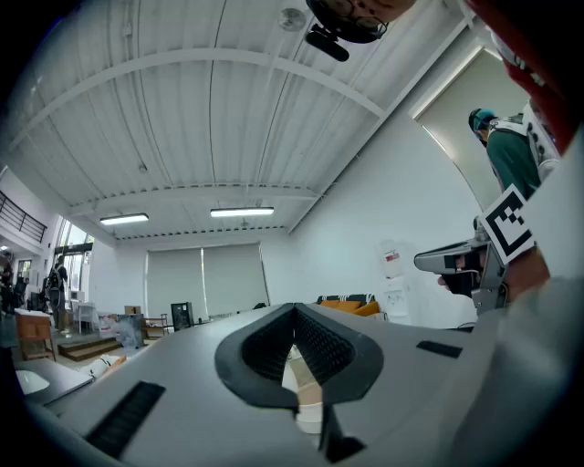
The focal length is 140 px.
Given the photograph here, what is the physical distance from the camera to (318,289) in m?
2.992

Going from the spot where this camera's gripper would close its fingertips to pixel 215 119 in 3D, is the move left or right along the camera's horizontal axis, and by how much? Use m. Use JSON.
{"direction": "left", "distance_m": 0.834}

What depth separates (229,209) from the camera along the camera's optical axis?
6.982ft

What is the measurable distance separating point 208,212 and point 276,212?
4.859 ft

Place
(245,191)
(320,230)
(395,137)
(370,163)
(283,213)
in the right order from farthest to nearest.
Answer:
1. (283,213)
2. (320,230)
3. (245,191)
4. (370,163)
5. (395,137)

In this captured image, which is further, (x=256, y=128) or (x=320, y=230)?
(x=320, y=230)

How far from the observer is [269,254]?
3.743 m

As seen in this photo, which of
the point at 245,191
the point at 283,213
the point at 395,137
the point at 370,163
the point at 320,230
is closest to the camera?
the point at 395,137

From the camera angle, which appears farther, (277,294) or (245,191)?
(277,294)

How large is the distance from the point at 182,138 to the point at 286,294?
12.341ft

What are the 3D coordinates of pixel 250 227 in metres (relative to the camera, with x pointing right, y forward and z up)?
(-1.153, 3.642, 0.176)

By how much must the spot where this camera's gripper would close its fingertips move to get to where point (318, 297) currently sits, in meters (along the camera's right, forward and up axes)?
(0.572, 2.922, -1.438)

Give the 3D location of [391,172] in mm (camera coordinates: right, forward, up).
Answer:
(1254, 1455, 780)

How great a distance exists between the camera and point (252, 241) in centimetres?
367.5

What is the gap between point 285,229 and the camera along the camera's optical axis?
413.7 cm

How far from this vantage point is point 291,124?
1.381 meters

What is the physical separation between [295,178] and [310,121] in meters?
1.003

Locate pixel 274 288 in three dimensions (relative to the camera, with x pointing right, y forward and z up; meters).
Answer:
(-0.496, 3.467, -1.437)

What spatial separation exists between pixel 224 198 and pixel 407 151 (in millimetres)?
2619

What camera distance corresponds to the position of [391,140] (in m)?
1.368

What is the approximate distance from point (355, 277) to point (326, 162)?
6.362 feet

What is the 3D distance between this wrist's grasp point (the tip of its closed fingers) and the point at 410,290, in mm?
1782

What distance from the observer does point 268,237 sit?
3880 mm

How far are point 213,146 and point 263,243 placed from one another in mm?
2730

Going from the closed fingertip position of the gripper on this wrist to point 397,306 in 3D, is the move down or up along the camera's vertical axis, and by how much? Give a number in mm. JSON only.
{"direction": "down", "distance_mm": 736}

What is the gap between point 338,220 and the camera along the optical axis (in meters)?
2.435

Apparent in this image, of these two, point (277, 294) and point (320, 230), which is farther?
point (277, 294)
